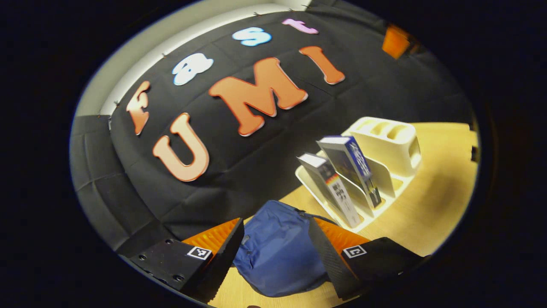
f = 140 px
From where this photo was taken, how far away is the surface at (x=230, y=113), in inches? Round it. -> 22
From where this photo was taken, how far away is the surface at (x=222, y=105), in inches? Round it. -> 21
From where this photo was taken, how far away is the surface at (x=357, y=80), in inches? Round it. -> 21
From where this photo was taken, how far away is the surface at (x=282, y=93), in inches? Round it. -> 23
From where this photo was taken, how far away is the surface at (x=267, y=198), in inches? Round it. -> 28
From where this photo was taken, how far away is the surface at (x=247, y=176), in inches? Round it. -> 26
